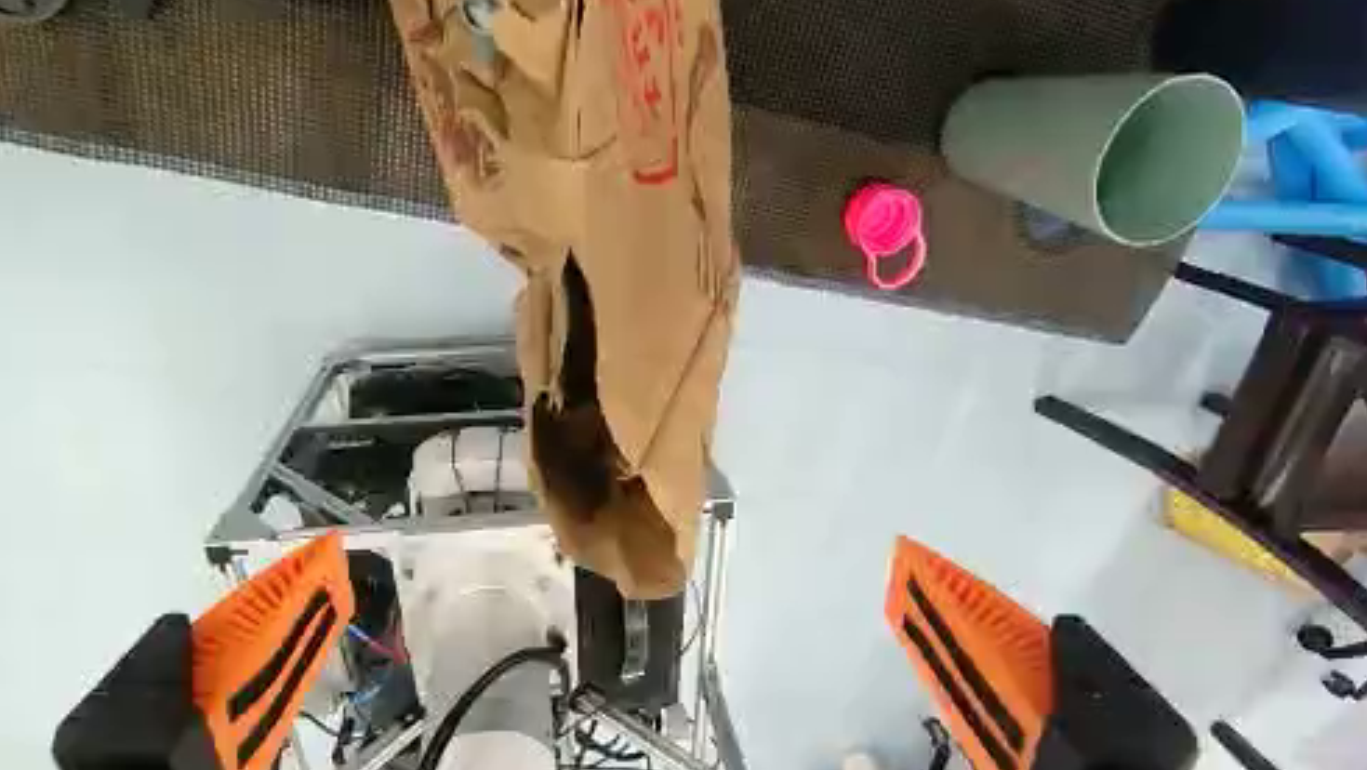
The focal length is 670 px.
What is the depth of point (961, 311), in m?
0.58
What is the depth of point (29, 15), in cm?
38.2
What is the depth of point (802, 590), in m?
1.61
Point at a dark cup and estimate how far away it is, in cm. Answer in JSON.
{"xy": [1334, 57], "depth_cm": 37.2}
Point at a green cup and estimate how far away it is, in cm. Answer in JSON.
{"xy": [1086, 157], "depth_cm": 35.9}
